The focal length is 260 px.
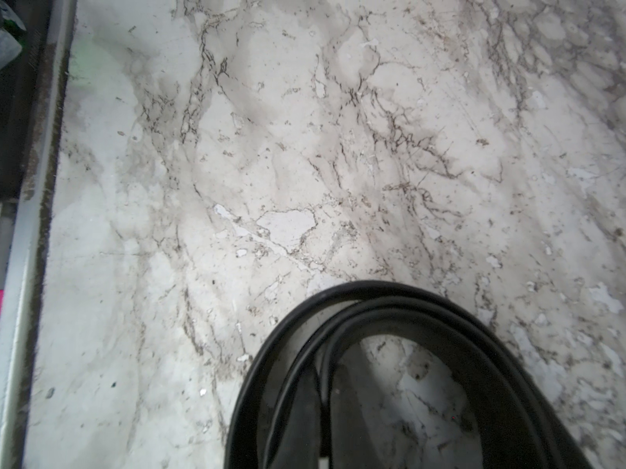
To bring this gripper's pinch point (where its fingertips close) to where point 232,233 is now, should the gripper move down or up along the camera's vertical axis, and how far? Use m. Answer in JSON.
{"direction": "up", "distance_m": 0.050}

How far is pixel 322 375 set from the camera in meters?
0.088

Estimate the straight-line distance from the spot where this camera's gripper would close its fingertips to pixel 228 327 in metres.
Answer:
0.051

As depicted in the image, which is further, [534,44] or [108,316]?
[534,44]

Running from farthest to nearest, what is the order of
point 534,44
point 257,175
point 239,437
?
point 534,44 > point 257,175 > point 239,437

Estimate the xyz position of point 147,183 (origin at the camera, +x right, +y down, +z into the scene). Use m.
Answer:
(-0.093, -0.027, 0.149)

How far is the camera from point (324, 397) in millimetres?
82

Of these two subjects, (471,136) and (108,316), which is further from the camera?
(471,136)

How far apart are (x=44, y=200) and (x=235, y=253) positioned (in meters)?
0.108

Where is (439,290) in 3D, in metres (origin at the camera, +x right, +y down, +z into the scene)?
(0.064, 0.026, 0.132)

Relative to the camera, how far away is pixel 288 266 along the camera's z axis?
0.442 ft

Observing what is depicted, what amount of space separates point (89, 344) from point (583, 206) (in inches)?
10.55

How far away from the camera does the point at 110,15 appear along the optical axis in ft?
0.647

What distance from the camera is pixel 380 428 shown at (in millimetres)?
111

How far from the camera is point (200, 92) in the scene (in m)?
0.174

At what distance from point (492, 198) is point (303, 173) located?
11.1cm

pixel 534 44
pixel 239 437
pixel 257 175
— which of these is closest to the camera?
pixel 239 437

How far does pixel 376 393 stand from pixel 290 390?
42 millimetres

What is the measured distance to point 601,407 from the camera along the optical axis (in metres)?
0.115

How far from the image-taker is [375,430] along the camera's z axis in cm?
11.1

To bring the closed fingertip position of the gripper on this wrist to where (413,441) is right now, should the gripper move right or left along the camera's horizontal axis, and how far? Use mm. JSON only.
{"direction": "right", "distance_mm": 40}

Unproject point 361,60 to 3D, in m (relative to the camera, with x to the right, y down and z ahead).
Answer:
(0.035, -0.116, 0.187)

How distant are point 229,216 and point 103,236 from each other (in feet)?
0.213

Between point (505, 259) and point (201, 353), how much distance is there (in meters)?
0.159

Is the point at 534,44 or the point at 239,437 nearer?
the point at 239,437

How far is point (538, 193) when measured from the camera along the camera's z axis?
0.501 feet

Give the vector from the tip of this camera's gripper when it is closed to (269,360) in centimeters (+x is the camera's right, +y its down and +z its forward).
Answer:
(-2.2, 0.2, 2.2)
